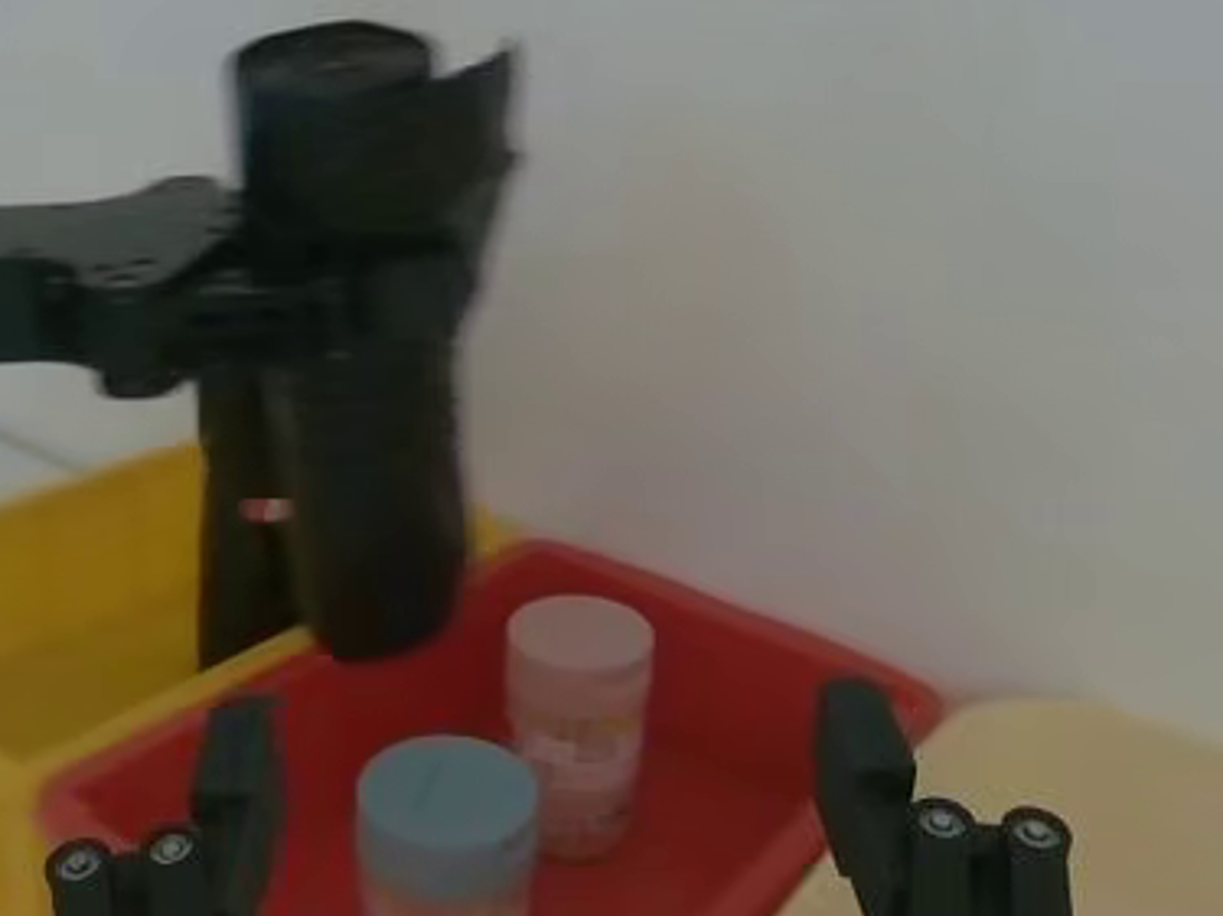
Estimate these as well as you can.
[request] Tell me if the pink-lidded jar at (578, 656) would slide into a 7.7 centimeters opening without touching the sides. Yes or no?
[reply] Yes
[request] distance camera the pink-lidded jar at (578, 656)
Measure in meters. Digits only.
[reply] 0.422
